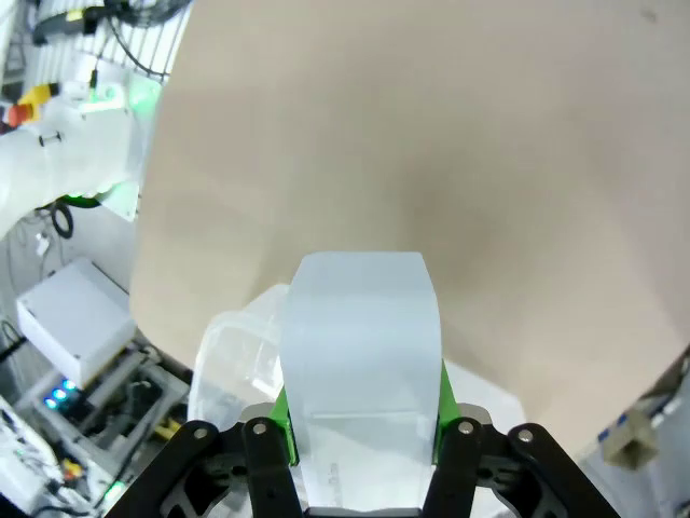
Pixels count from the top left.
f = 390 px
Of the clock seen at (361, 345) and point (483, 377), the lower depth value goes to the clock seen at (361, 345).
Of point (140, 294) and point (432, 419), the lower depth value goes to point (432, 419).
Of point (258, 27) and point (24, 345), the lower depth value goes to point (258, 27).
Of point (65, 245) and point (431, 255), the lower depth value goes to point (431, 255).
